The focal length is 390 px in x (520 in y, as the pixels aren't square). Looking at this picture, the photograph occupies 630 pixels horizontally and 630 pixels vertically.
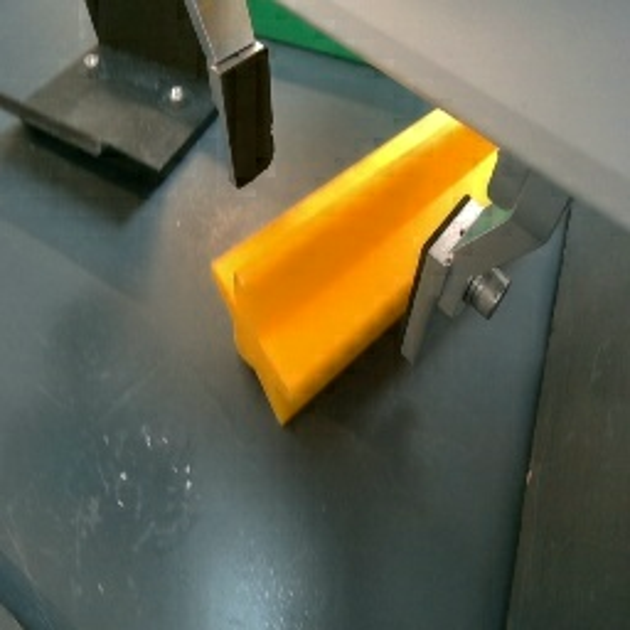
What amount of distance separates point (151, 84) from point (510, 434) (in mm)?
260

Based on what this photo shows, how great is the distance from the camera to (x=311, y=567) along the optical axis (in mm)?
128

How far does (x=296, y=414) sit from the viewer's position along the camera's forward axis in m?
0.15

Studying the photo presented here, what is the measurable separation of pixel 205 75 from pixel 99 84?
0.241 ft

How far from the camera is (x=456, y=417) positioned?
15.1 cm

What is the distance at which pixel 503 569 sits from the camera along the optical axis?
12.6 cm

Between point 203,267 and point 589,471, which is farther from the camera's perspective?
point 203,267

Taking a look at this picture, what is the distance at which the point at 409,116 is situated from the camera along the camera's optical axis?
0.802 feet

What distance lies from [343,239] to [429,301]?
33 mm

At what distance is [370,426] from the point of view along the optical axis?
0.15 metres

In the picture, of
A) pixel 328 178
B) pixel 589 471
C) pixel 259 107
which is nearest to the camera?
pixel 589 471

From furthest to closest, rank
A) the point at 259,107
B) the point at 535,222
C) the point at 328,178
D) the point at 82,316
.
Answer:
the point at 328,178, the point at 82,316, the point at 259,107, the point at 535,222

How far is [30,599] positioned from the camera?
0.414 feet

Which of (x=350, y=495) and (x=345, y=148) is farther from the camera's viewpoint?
(x=345, y=148)

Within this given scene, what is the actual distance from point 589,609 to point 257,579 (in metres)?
0.10

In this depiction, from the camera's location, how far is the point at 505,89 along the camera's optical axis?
0.205 feet

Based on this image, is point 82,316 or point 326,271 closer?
point 326,271

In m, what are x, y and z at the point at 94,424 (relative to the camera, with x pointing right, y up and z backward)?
(-0.086, -0.033, -0.154)

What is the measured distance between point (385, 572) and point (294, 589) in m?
0.03

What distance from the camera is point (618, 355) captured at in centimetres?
13.1

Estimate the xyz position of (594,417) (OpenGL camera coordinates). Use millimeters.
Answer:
(95, -25, -126)

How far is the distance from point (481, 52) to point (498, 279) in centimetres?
6.6

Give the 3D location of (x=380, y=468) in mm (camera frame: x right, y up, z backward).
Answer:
(27, -43, -143)
